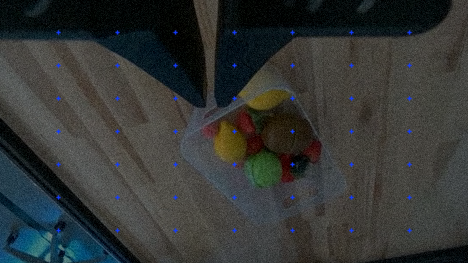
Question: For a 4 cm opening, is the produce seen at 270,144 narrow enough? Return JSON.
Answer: {"answer": false}

